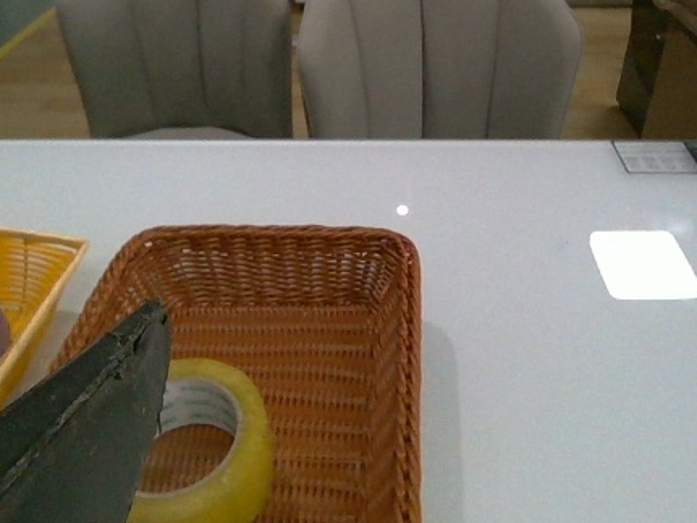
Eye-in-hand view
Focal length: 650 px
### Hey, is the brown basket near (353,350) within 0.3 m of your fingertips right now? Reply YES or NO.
NO

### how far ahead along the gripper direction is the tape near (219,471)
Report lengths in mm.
Approximately 163 mm.

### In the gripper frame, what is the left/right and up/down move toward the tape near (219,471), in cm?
Go 10.5 cm to the left and 26.6 cm down.

